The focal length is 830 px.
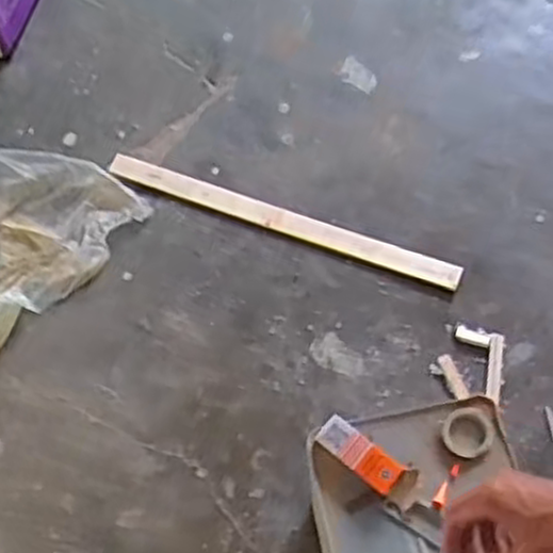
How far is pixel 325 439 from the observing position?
97.4cm

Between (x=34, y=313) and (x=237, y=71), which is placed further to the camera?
(x=237, y=71)

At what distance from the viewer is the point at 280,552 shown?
1255 millimetres

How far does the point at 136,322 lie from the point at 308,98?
54.4cm

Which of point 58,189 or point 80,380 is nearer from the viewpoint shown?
point 80,380

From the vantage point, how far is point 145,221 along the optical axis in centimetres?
150.0

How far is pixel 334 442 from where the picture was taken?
0.971 meters

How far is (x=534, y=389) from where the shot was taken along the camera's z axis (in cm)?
133.4

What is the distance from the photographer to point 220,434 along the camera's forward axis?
133.7cm

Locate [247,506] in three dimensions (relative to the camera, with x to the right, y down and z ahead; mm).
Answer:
(-45, 354, 1278)

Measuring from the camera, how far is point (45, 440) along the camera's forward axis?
4.375 feet

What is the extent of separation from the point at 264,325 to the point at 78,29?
75.7cm

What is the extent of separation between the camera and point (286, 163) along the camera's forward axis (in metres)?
1.532

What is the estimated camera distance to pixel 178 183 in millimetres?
1521

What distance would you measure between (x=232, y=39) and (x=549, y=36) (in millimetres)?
606

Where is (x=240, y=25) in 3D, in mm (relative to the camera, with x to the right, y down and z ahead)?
(-74, -509, 1677)

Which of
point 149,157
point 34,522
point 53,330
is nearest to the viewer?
point 34,522

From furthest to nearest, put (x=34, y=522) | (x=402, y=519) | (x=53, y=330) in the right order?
1. (x=53, y=330)
2. (x=34, y=522)
3. (x=402, y=519)

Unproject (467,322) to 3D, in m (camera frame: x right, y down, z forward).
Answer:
(0.312, 0.075, 1.379)

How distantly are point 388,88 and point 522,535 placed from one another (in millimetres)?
1115

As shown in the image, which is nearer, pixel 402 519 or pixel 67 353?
pixel 402 519

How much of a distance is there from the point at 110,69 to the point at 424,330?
2.651 ft

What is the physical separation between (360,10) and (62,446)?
0.995 metres
